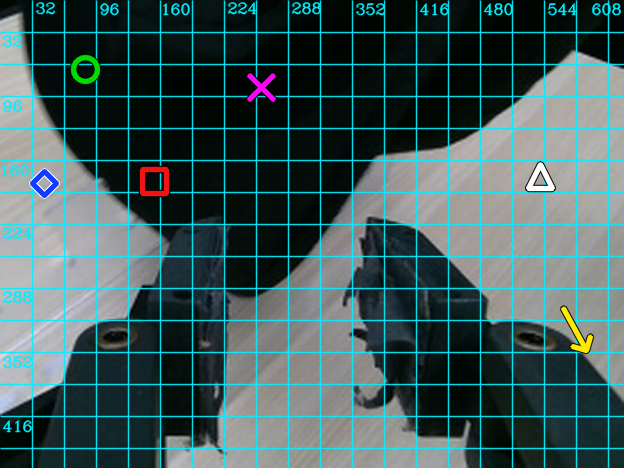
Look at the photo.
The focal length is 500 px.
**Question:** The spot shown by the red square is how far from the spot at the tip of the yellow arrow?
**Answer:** About 22.8 cm.

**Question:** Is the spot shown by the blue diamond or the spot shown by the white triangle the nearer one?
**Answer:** The spot shown by the blue diamond.

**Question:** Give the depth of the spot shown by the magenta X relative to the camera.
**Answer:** About 15.3 cm.

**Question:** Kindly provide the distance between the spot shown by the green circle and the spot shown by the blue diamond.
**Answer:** About 15.1 cm.

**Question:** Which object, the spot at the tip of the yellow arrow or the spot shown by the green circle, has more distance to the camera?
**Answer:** The spot at the tip of the yellow arrow.

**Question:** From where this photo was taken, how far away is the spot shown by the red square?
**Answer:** About 19.2 cm.

